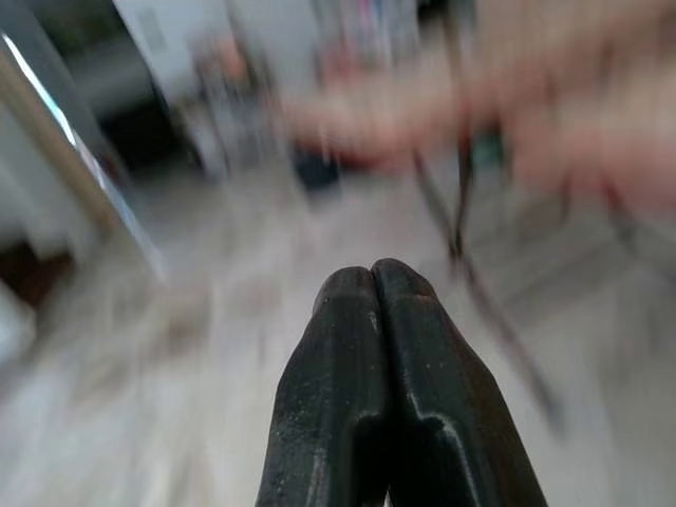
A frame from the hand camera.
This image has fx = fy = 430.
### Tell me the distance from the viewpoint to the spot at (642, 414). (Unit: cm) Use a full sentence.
The z-distance from the camera to the spot at (642, 414) is 86.0cm.

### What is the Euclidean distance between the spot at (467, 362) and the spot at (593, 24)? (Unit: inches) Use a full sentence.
The real-world distance between the spot at (467, 362) and the spot at (593, 24) is approximately 44.7in.

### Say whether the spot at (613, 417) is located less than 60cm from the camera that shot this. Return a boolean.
false

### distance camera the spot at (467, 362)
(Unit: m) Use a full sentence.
The z-distance from the camera to the spot at (467, 362) is 0.063m.

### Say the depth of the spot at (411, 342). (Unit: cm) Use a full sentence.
From the viewpoint of this photo, the spot at (411, 342) is 6.6cm away.

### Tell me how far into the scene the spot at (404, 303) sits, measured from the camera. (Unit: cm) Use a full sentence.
Measured from the camera, the spot at (404, 303) is 7.4cm away.

